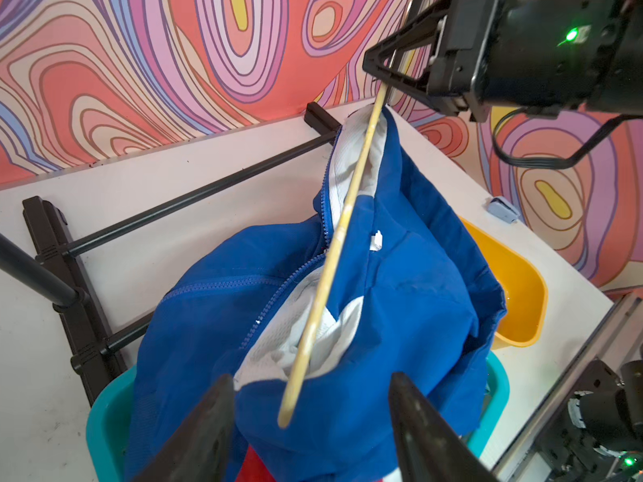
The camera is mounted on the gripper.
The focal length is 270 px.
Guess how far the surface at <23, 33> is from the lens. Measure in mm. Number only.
362
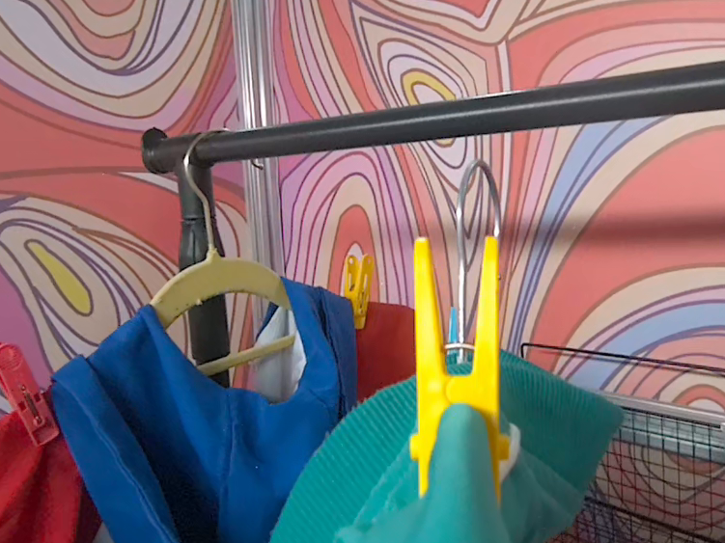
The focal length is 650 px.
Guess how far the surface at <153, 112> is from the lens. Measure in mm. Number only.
829
